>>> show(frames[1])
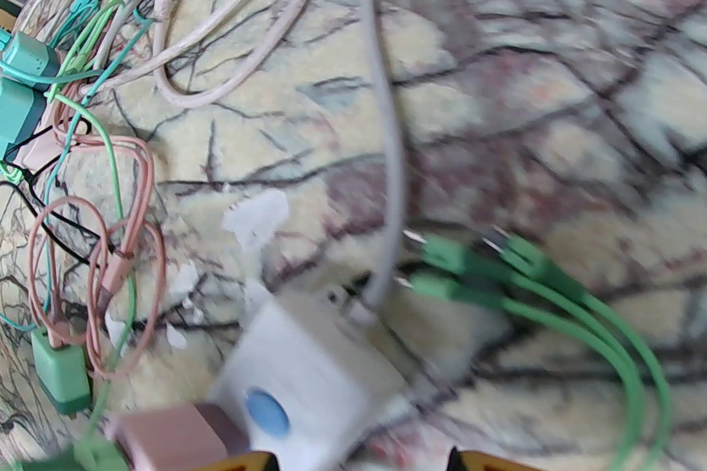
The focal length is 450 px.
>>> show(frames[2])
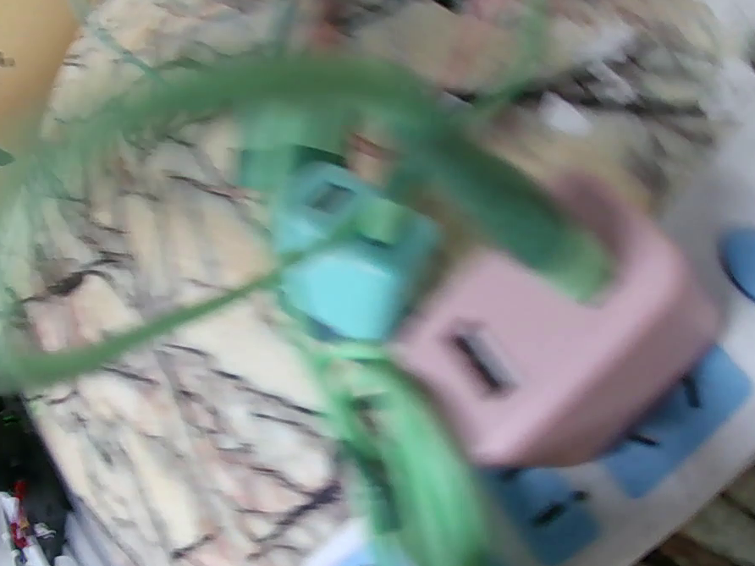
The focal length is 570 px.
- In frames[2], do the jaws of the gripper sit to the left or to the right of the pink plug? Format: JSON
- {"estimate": "left"}
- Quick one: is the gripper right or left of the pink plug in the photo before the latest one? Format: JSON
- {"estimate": "right"}
